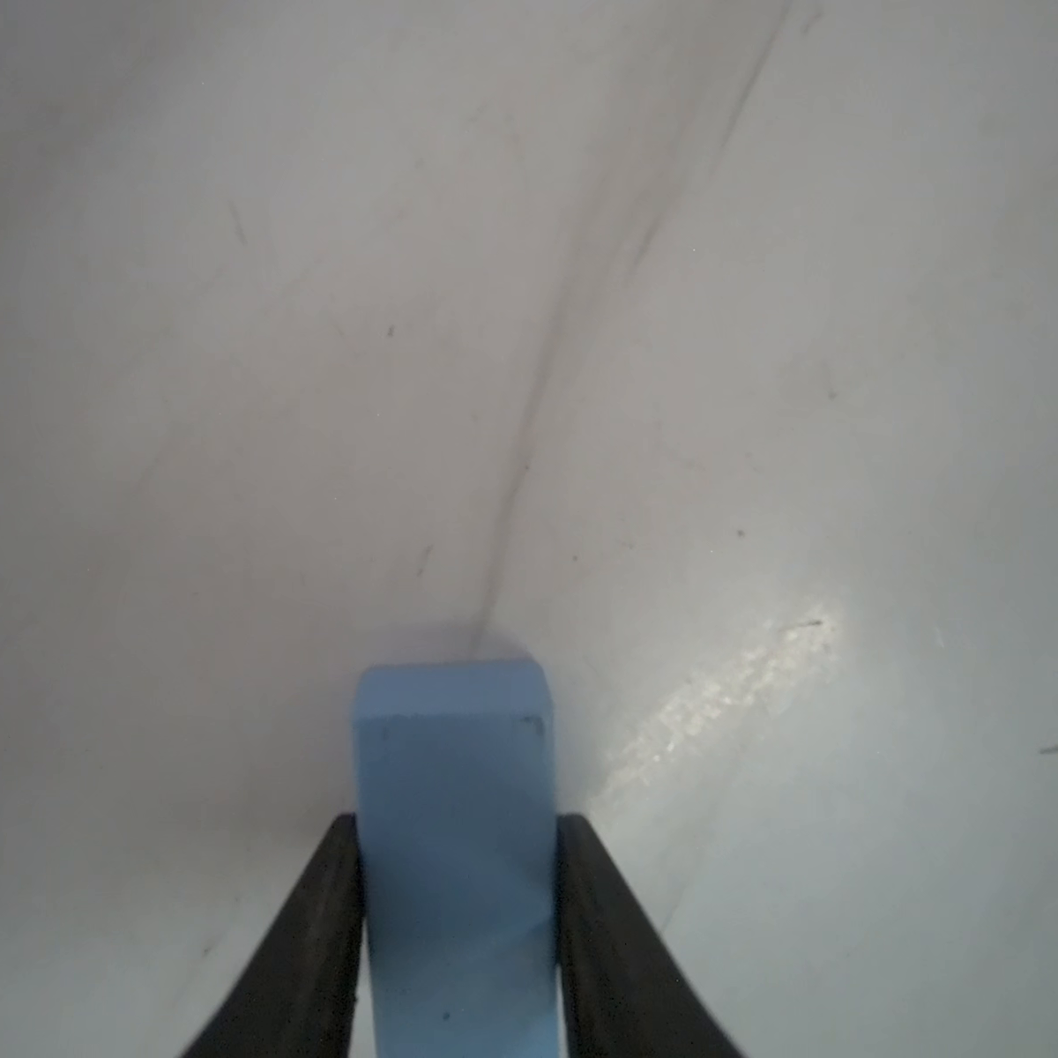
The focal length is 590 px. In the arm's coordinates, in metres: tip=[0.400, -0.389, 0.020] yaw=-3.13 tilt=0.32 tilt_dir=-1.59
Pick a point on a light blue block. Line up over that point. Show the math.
Light blue block: pixel (454, 725)
Where the gripper would land: (462, 851)
Offset right in the image ≈ -0.001 m
Offset up in the image ≈ 0.026 m
Image right, in the arm's axes = (cos(yaw), sin(yaw)) = (cos(-3.13), sin(-3.13)) = (-1.000, -0.012)
Image up, in the arm's axes = (-sin(yaw), cos(yaw)) = (0.012, -1.000)
Move = offset right × image right + offset up × image up = -0.001 × (-1.000, -0.012) + 0.026 × (0.012, -1.000) = (0.001, -0.026) m
Target = tip + move = (0.400, -0.389) + (0.001, -0.026) = (0.401, -0.415) m
Length of the move = √(0.001² + (-0.026)²) = 0.026 m
Lined up already (within 0.02 m)? 0.026 ≥ 0.02, so no
